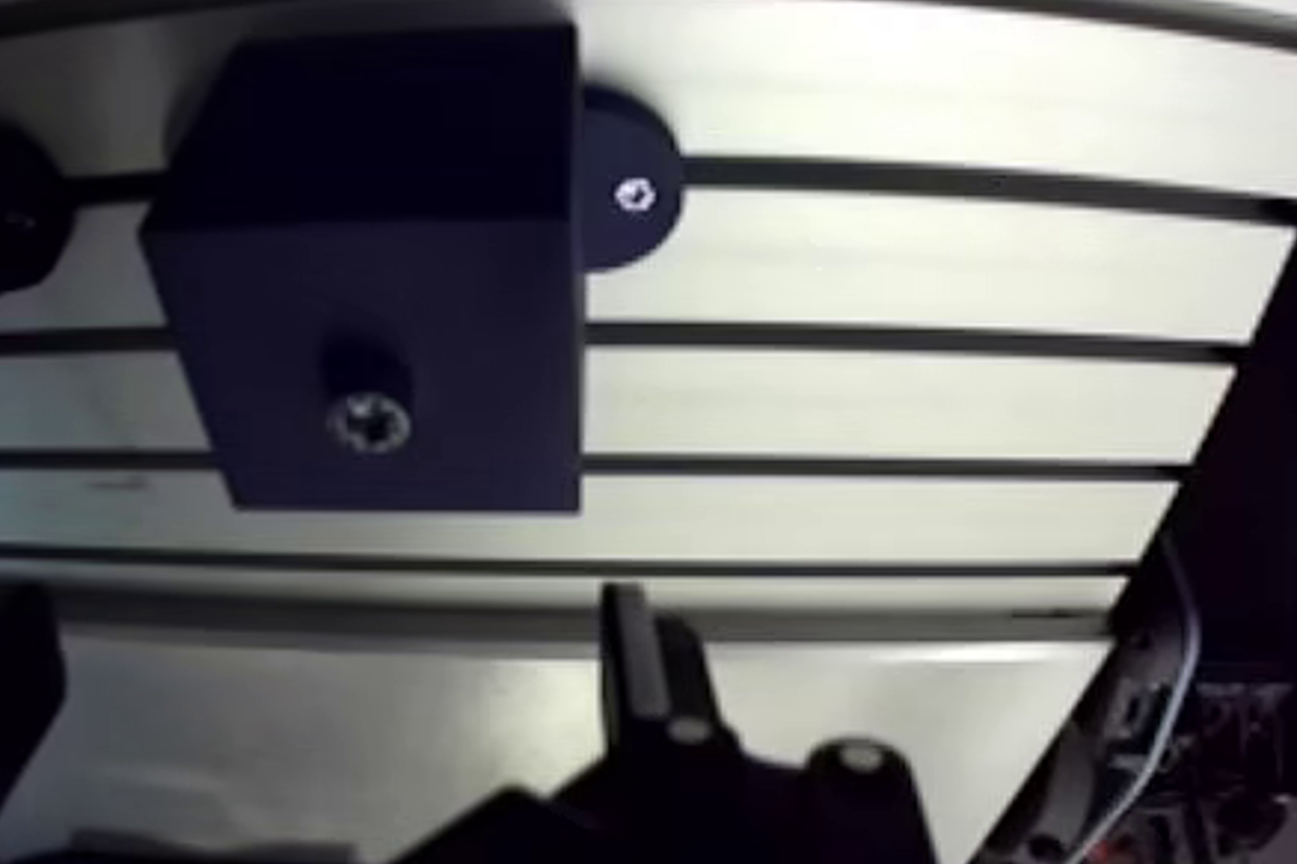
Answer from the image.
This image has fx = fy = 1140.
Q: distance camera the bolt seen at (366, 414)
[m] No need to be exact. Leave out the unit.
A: 0.21
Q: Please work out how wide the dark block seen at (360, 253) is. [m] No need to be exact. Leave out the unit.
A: 0.07
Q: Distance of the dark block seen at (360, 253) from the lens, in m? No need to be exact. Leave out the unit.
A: 0.19
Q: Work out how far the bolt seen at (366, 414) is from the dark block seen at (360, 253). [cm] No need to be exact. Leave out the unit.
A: 3
